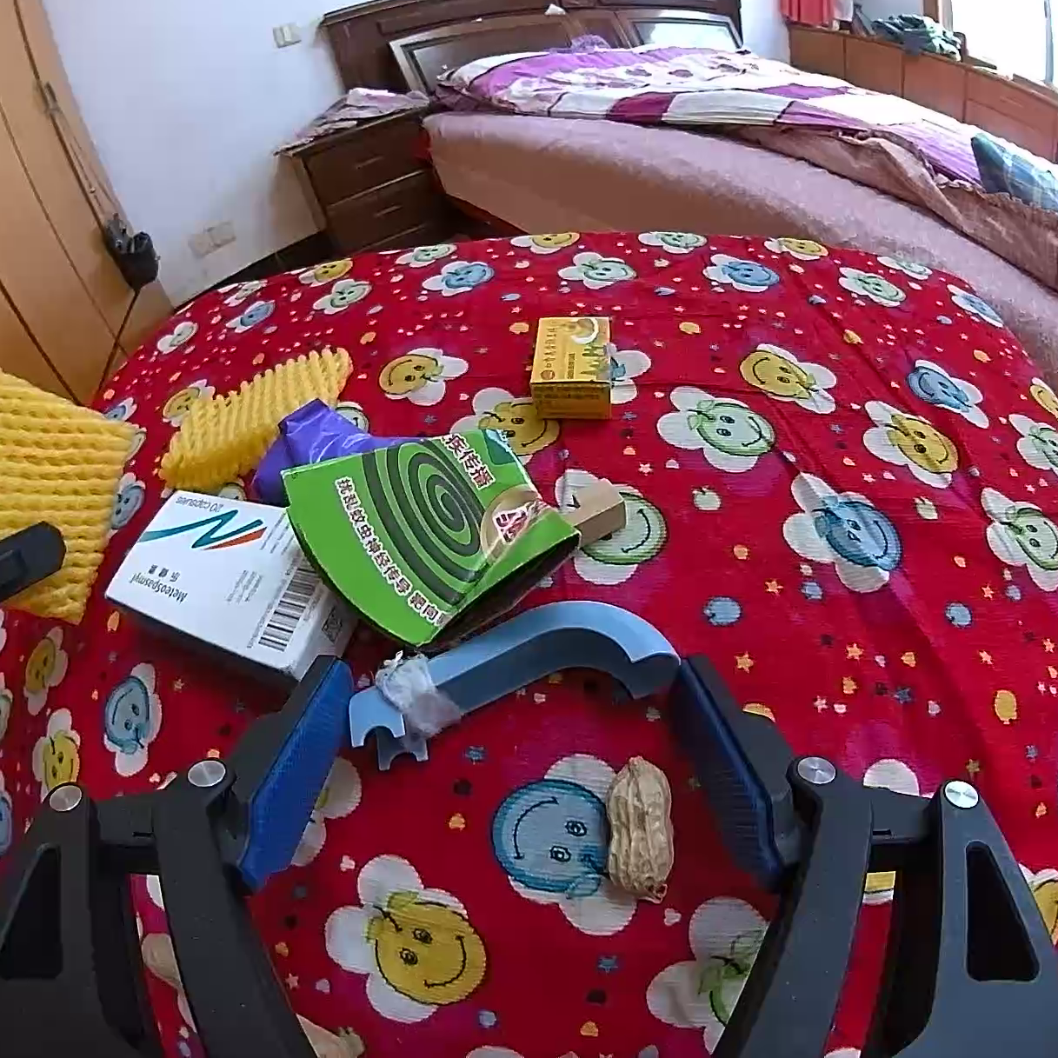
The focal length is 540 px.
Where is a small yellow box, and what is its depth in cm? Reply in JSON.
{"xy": [570, 367], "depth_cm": 17.6}
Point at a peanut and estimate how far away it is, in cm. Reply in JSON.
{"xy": [641, 828], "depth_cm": 9.3}
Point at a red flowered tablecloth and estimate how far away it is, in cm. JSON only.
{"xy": [877, 413], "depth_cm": 16.0}
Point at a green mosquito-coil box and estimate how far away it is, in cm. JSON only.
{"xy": [433, 518], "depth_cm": 13.3}
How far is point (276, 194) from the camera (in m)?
1.579
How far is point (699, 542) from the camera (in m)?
0.144
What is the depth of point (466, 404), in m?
0.199
